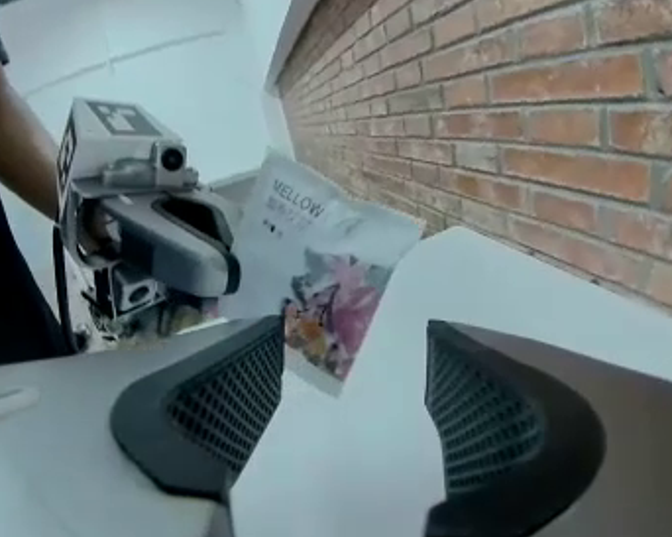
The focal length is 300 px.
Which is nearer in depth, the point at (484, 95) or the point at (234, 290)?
point at (234, 290)
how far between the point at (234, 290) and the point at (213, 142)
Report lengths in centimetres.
290.5
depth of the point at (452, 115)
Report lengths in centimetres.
47.3
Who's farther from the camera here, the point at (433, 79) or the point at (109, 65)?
point at (109, 65)
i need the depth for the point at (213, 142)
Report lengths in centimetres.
255.6
